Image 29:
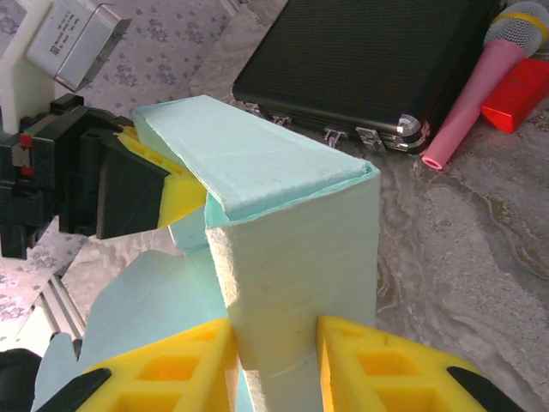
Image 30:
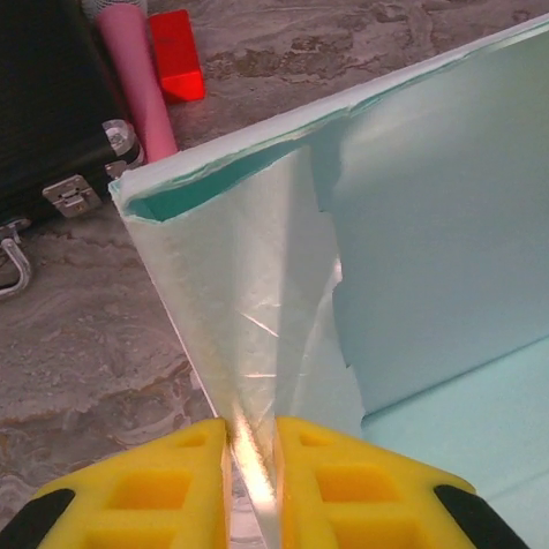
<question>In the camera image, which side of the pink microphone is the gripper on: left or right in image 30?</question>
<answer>right</answer>
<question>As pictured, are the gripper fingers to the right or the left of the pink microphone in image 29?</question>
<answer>left</answer>
